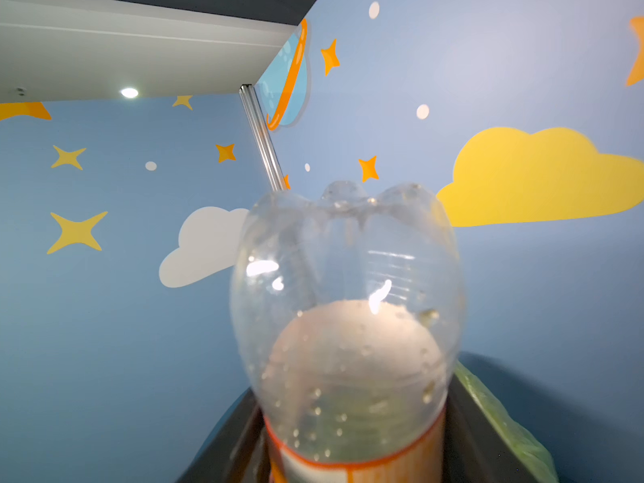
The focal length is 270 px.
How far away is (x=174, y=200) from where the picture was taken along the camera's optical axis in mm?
672

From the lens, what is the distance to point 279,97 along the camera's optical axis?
66.7 cm

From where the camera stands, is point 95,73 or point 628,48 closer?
point 628,48

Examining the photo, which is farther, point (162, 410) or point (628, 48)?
point (162, 410)

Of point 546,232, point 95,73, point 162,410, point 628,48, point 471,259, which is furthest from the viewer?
point 162,410

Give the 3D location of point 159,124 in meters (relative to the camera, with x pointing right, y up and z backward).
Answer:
(-0.381, 0.260, -0.658)

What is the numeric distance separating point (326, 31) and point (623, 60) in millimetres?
438

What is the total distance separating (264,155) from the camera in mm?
778

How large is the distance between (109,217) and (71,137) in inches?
6.47

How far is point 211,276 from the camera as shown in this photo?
2.341 ft

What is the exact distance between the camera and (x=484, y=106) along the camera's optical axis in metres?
0.330

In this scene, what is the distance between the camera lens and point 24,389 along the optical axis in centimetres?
54.9

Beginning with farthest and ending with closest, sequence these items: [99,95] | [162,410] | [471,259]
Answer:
[162,410], [99,95], [471,259]

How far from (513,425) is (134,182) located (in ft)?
2.559

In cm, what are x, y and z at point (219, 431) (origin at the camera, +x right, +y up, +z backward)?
(-2.4, -4.3, -7.1)

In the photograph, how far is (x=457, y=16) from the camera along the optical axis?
0.316 metres

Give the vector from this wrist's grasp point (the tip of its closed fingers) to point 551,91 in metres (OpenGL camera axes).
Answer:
(0.253, 0.203, -0.176)

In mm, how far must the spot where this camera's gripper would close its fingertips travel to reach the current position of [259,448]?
31

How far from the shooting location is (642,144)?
0.237 meters

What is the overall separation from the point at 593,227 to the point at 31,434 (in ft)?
3.054

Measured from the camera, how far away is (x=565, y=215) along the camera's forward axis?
30.6cm

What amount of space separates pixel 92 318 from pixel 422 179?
689mm

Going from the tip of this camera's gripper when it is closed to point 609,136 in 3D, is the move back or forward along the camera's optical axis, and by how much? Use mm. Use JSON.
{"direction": "forward", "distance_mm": 154}

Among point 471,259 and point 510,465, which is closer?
point 510,465

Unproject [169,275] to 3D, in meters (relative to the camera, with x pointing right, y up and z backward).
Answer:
(-0.347, -0.069, -0.665)

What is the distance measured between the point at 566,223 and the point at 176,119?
2.619 ft

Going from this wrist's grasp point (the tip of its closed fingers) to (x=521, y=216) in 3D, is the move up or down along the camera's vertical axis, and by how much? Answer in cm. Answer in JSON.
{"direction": "up", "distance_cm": 7.6}
